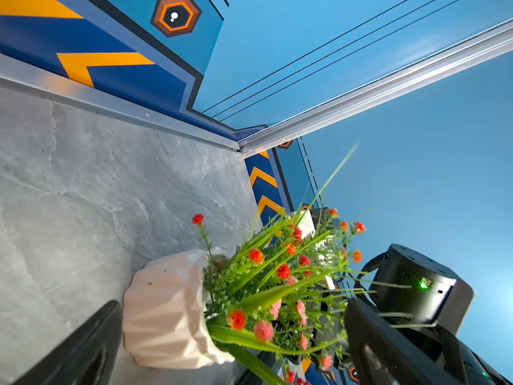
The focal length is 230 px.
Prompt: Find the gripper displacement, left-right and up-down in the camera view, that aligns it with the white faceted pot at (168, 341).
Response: Left 52 mm, down 95 mm

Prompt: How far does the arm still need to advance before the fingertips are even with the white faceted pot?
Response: 44 mm

